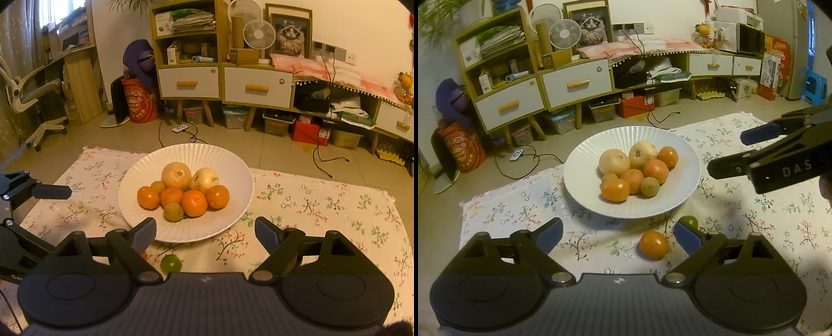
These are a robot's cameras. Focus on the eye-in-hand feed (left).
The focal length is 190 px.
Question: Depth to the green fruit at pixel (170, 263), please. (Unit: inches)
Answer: 8.5

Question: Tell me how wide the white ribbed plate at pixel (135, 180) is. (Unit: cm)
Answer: 20.7

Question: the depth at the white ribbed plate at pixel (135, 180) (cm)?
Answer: 31.1

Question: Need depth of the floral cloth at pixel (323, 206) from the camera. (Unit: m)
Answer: 0.279

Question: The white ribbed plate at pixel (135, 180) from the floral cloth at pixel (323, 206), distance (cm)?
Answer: 32.3

